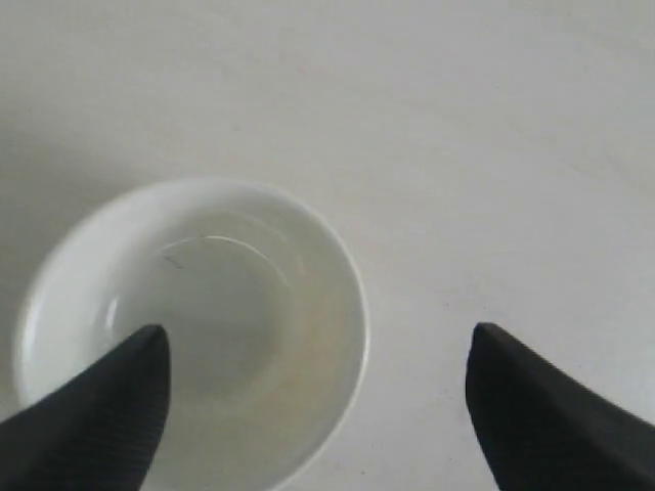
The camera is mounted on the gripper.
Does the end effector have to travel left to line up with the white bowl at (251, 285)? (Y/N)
Y

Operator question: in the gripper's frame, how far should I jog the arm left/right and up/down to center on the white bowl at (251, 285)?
Left: 3 centimeters, down: 4 centimeters.

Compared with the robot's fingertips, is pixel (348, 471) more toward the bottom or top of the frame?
Bottom.

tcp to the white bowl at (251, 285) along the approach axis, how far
About 12 centimeters.

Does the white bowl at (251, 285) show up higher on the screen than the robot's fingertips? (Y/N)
Y.

